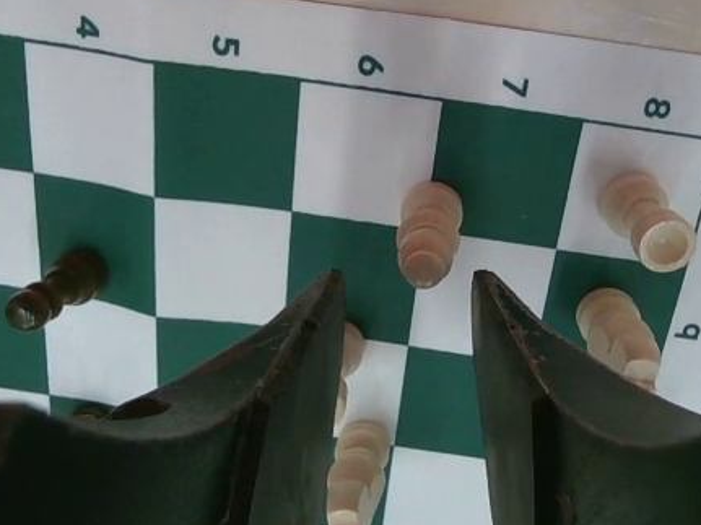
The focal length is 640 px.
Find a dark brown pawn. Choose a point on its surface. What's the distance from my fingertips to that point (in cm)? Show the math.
Where the fingertips would meet: pixel (408, 285), depth ~ 14.9 cm
Dark brown pawn: pixel (78, 275), depth ~ 17.5 cm
Ahead = object depth - fingertip depth = 17.5 - 14.9 = 2.6 cm
Right of the fingertips ~ -9.2 cm
Down from the fingertips ~ 0.1 cm
Distance = sqrt(ahead**2 + right**2 + down**2) = sqrt(2.6**2 + (-9.2)**2 + 0.1**2) = 9.6 cm
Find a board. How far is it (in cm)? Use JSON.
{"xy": [231, 143], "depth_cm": 17.1}
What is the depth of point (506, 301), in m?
0.121
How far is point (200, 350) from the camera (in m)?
0.192
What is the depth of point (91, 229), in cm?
18.1
